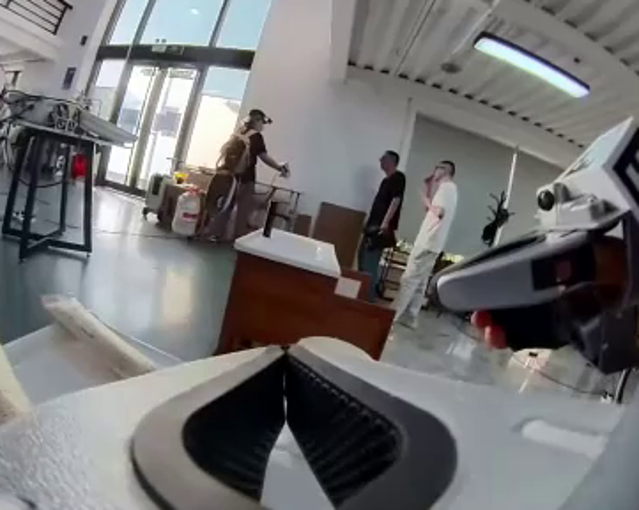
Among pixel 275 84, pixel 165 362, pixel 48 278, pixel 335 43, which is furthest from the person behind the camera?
pixel 275 84

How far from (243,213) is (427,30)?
2755 millimetres

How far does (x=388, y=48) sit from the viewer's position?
2.47 meters

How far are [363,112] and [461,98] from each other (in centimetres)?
139.7

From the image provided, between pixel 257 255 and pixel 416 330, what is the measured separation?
86.47 inches

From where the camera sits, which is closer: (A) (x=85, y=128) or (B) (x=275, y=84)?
(A) (x=85, y=128)

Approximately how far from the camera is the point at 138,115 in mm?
3452

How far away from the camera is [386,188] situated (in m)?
2.92

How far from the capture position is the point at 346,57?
2.46 meters

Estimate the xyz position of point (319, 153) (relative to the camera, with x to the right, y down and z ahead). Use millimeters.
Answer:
(16, -1325, 3322)

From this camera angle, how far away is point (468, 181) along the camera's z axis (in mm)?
3476

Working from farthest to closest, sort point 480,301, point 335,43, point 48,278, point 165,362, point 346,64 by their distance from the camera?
point 346,64, point 335,43, point 48,278, point 165,362, point 480,301

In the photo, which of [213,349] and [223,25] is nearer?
[213,349]

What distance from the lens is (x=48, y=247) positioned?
3.995 feet

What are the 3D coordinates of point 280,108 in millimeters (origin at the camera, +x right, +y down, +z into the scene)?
(-491, -1934, 3180)

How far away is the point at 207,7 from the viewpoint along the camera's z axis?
10.130 ft

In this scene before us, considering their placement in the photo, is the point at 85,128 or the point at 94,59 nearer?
the point at 85,128

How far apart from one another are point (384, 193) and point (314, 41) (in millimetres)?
2355

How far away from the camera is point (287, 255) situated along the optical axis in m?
1.01

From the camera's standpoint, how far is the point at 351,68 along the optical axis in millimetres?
3049

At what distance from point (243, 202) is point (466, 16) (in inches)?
114.16

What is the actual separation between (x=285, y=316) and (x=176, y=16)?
5.29 m

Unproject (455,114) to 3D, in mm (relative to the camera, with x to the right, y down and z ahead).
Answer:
(1930, -1867, 3208)
